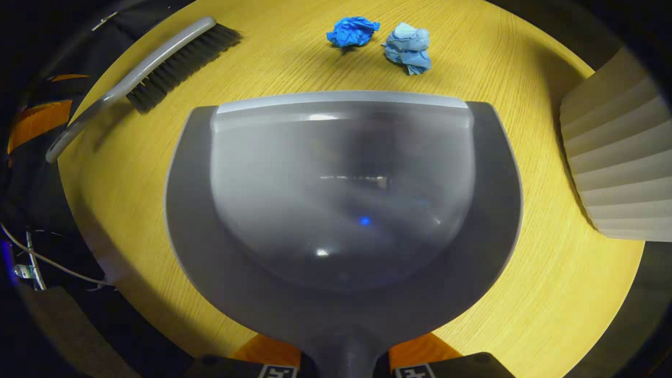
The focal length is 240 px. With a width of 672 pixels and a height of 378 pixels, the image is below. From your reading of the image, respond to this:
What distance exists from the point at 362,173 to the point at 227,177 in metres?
0.082

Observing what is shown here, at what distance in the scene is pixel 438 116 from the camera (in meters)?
0.127

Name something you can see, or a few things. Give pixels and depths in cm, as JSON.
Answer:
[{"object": "dustpan", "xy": [343, 195], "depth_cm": 12.9}]

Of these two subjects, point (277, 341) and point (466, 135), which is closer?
point (277, 341)

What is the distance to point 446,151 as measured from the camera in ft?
0.419

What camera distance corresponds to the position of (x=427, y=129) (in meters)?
0.128

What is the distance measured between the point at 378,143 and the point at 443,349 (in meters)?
0.124

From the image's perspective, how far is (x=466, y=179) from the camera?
0.126 metres

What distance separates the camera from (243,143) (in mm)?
132

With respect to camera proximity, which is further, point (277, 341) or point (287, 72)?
point (287, 72)

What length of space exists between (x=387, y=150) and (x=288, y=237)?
80mm

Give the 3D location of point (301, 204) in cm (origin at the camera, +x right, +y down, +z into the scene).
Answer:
(-1.9, 1.0, 12.9)

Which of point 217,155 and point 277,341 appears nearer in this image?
point 277,341

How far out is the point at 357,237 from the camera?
126 mm

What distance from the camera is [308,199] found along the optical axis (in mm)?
129

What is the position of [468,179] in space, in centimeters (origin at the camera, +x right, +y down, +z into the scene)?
(8.1, -0.8, 12.5)

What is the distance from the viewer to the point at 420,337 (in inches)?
3.12

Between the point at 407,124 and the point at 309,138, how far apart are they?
58mm
